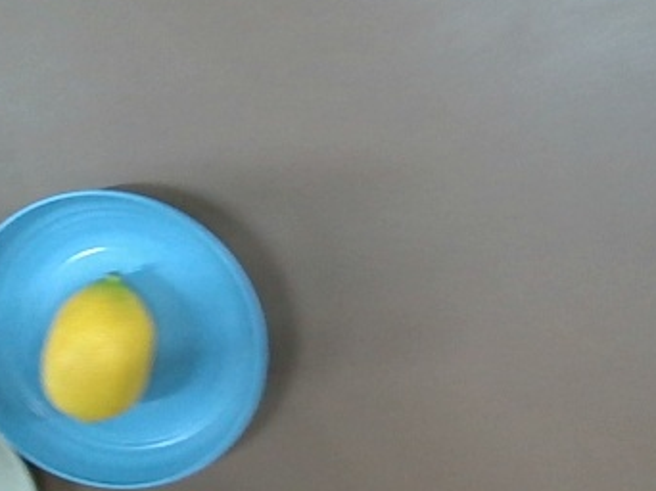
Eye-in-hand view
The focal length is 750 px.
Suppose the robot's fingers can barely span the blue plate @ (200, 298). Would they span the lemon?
yes
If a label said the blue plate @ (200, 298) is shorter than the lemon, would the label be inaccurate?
yes
